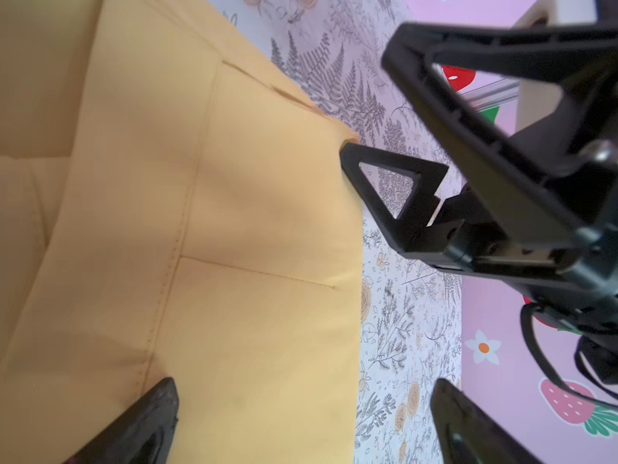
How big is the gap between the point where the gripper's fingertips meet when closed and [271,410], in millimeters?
62

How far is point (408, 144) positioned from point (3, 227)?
0.329 meters

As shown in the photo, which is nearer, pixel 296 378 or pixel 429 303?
pixel 296 378

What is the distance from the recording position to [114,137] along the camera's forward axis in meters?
0.097

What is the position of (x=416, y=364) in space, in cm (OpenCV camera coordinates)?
(13.2, 15.2, 31.4)

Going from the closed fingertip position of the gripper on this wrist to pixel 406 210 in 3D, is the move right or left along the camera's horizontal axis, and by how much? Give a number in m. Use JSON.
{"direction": "right", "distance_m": 0.065}

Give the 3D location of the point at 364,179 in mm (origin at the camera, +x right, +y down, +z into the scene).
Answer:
(38, -34, 182)

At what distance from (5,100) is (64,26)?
3.1cm

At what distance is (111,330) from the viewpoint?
3.65 inches

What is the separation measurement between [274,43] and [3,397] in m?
0.191

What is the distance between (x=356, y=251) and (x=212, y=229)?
11.5 cm

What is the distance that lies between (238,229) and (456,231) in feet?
0.355

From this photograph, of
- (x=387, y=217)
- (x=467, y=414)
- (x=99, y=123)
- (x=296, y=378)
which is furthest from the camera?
(x=387, y=217)

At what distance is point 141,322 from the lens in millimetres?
99

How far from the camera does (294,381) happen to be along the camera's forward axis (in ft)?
0.487

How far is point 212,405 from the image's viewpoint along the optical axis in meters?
0.118

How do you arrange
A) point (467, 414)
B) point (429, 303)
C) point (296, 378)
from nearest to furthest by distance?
point (467, 414)
point (296, 378)
point (429, 303)

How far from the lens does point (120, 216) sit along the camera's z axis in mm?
96

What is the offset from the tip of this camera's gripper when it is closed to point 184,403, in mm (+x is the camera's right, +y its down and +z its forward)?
(-54, 16, 17)

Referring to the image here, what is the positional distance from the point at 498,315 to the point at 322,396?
0.492m

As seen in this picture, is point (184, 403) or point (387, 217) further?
point (387, 217)

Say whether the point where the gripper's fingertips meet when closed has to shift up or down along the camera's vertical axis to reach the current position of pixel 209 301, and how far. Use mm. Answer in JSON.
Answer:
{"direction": "up", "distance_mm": 23}

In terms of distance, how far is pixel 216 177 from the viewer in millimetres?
122

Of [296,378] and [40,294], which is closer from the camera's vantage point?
[40,294]

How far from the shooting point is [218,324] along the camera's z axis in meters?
0.121

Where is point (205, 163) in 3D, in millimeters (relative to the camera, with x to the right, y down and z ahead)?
(-47, -29, 118)

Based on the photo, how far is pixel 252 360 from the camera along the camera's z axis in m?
0.132
